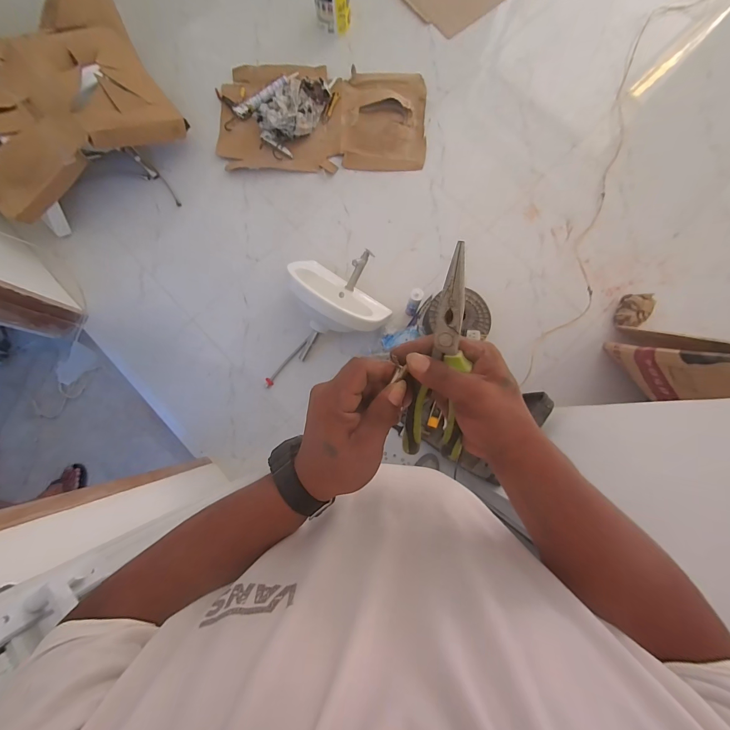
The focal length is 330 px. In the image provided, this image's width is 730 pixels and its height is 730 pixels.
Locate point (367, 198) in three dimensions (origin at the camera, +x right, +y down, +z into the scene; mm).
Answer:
(12, -807, 1611)

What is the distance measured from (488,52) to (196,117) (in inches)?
64.39

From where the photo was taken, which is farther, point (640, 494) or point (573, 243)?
point (573, 243)

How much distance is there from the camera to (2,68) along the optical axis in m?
1.364

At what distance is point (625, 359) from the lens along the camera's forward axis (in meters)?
1.315

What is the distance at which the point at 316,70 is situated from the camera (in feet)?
5.698

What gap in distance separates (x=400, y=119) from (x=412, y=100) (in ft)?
0.469

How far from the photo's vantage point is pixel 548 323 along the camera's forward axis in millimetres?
1467

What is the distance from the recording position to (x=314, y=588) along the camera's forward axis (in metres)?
0.226

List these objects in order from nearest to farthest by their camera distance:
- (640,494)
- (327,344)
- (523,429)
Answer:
1. (523,429)
2. (640,494)
3. (327,344)

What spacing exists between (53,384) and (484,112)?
2.555 m

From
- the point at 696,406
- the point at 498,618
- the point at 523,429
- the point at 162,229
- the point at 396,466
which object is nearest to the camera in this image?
the point at 498,618

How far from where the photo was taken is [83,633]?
24.3cm

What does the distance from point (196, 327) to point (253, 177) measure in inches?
31.14

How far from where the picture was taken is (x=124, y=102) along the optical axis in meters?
1.397

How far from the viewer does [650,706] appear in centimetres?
17.5

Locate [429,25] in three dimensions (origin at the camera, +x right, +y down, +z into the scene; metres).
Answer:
(0.367, -1.920, 1.883)

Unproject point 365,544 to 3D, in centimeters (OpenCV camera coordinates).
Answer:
(0.1, 14.6, 27.1)

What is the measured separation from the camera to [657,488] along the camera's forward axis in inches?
32.34

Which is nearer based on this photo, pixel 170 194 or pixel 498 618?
pixel 498 618

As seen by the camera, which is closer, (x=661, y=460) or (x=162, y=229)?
(x=661, y=460)

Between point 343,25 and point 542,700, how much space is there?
256.9cm

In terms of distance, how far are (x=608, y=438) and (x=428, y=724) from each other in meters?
1.044
